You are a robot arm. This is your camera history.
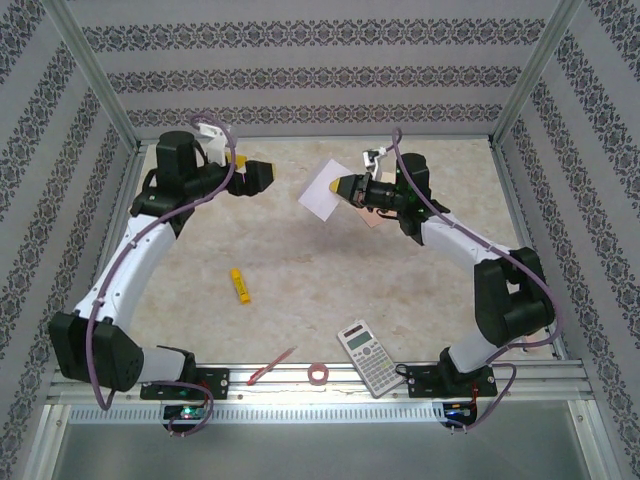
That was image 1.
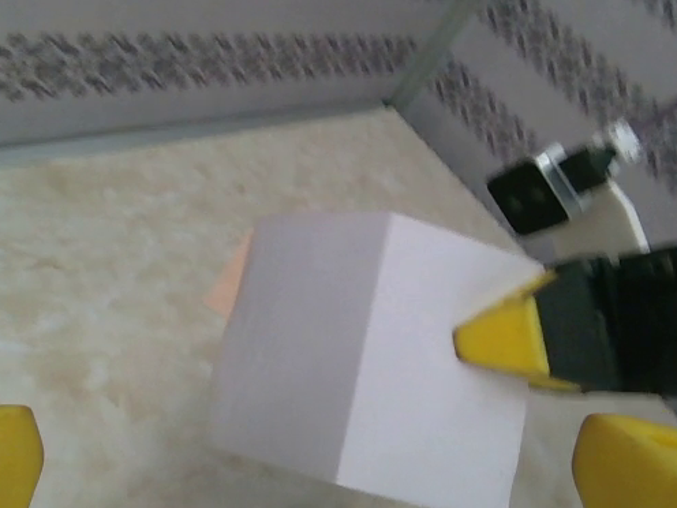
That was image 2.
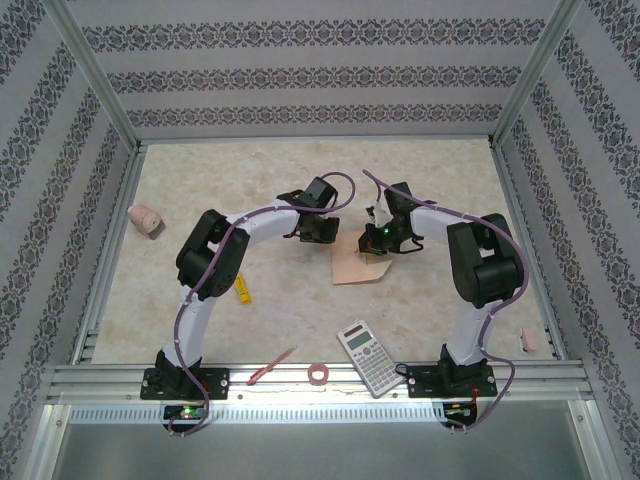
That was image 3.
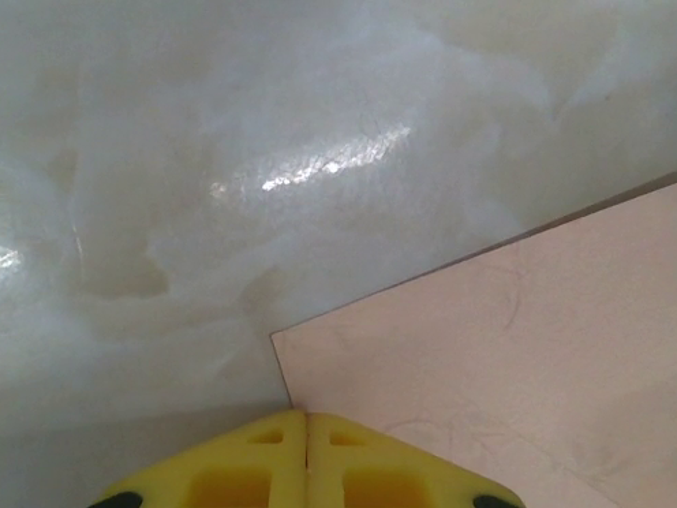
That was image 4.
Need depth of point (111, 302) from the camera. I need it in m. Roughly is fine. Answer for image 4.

0.08

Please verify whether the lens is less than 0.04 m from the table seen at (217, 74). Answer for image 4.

No.

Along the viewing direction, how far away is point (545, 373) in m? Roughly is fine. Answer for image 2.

0.24

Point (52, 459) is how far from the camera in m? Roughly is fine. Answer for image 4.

0.08

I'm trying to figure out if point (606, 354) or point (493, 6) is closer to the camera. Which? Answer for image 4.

point (493, 6)

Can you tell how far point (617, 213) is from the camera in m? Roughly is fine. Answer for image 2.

0.28

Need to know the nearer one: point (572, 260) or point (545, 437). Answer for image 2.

point (572, 260)

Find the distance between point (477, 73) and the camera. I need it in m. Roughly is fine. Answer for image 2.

0.83

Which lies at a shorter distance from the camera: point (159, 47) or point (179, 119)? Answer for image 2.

point (159, 47)

